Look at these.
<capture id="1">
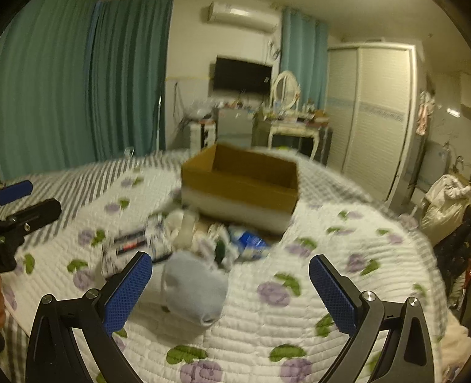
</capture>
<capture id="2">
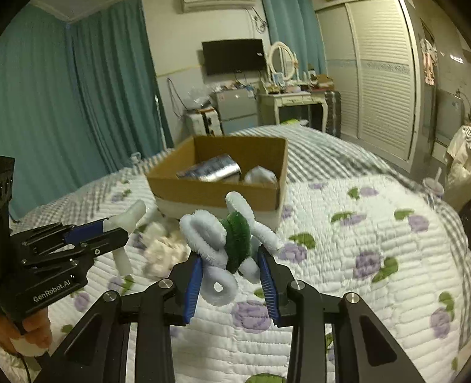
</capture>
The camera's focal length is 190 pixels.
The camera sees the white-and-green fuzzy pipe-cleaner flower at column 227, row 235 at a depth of 0.107 metres.
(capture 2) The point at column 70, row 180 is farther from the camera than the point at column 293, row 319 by 1.059 metres.
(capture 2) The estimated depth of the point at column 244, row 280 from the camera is 0.227 metres.
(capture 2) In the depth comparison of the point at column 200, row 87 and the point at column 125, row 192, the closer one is the point at column 125, row 192.
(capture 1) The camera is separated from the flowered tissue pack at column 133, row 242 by 0.230 metres.
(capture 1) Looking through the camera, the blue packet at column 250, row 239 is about 0.305 metres away.
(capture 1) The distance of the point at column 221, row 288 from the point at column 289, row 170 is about 0.351 metres.
